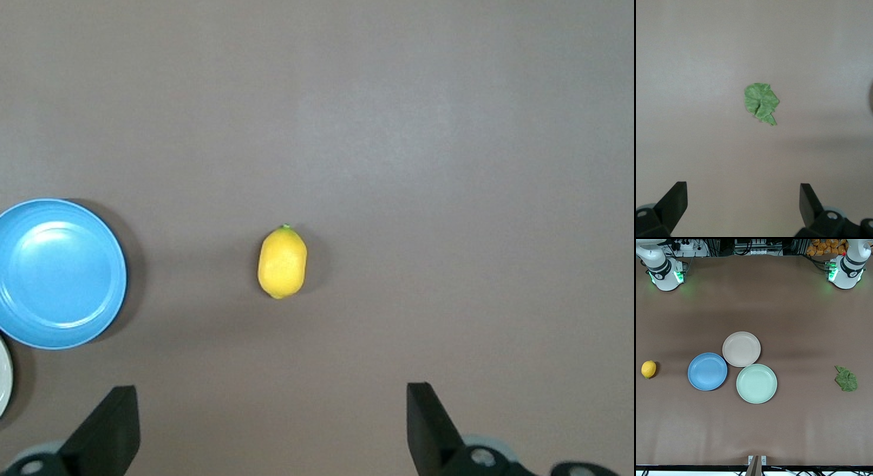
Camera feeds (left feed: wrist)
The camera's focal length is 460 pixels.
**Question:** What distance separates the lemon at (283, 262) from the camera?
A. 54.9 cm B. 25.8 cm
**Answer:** A

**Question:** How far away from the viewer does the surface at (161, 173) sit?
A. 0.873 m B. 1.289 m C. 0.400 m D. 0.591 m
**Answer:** D

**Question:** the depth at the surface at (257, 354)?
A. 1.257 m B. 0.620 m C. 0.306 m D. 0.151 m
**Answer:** B

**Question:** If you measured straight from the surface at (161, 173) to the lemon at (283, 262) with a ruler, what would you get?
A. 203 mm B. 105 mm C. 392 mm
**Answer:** A

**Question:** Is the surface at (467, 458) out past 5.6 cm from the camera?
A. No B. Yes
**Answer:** B

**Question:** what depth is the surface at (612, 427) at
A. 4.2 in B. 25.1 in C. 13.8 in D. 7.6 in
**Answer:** B

